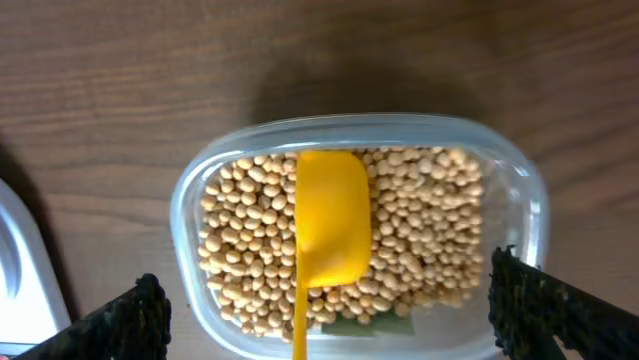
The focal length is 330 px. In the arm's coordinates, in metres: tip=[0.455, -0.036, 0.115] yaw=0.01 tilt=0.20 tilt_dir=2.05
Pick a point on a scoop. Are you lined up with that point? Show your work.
Scoop: pixel (331, 230)
Spot straight below the gripper: (325, 237)
Error right in the picture ≈ 0.003 m
Error up in the picture ≈ 0.002 m
Picture right, in the arm's axes = (cos(yaw), sin(yaw)) = (cos(0.01), sin(0.01)) = (1.000, 0.010)
Picture up, in the arm's axes = (-sin(yaw), cos(yaw)) = (-0.010, 1.000)
Move = error right × picture right + error up × picture up = 0.003 × (1.000, 0.010) + 0.002 × (-0.010, 1.000) = (0.003, 0.002) m
New position = tip + move = (0.455, -0.036) + (0.003, 0.002) = (0.458, -0.034) m
Distance to move = √(0.003² + 0.002²) = 0.004 m
Lined up (within 0.02 m)? 0.004 < 0.02, so yes
